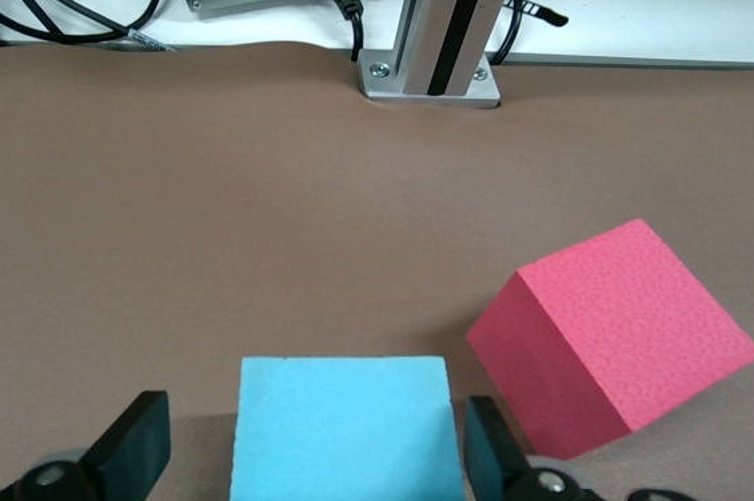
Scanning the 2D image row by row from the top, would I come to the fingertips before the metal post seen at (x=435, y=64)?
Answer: no
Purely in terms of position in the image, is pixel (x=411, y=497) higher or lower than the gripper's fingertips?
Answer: lower
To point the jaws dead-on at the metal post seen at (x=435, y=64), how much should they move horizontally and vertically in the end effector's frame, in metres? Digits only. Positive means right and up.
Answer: 0.06, 0.14
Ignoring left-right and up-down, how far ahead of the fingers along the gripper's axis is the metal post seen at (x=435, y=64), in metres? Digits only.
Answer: 0.12
